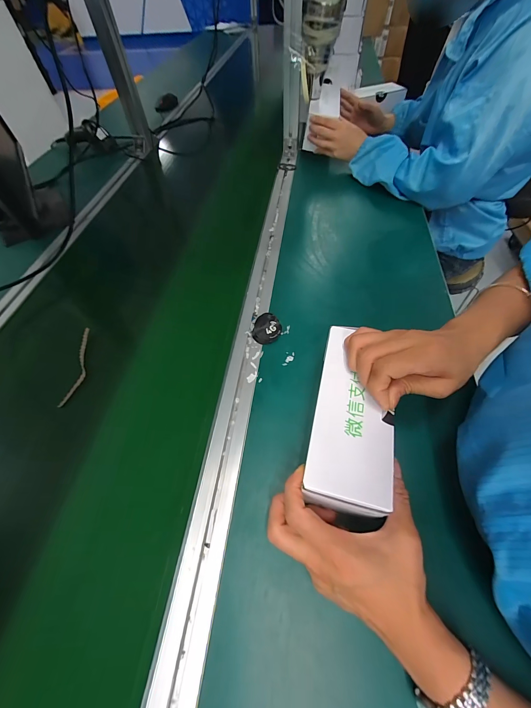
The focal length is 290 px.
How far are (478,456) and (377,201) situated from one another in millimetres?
564

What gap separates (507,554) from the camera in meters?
0.232

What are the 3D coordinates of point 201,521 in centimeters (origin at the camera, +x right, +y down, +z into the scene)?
(-7.1, 17.9, 33.4)

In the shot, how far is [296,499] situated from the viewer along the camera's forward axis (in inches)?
10.64

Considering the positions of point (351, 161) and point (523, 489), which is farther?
point (351, 161)

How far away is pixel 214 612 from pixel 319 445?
7.03 inches

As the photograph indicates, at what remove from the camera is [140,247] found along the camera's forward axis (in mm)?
836

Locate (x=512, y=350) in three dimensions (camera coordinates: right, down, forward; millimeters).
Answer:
(250, -7, 294)

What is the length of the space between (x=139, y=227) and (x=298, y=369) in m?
0.709

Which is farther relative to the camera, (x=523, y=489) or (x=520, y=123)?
(x=520, y=123)

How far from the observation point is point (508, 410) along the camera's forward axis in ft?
0.823

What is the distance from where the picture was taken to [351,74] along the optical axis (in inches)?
31.77

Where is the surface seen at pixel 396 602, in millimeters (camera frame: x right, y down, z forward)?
(101, 190, 244)

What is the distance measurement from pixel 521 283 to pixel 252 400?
35.4 centimetres

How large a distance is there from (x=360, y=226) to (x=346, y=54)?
0.595 m

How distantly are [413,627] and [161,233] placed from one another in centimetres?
95.9

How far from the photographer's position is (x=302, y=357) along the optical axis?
16.86 inches

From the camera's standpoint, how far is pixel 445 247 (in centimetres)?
71.7

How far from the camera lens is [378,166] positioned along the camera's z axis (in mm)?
593

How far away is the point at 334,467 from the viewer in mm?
271

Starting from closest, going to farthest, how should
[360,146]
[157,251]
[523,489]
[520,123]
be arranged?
[523,489] → [520,123] → [360,146] → [157,251]

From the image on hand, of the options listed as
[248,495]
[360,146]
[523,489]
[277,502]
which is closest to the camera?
[523,489]

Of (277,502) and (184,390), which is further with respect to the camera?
(184,390)
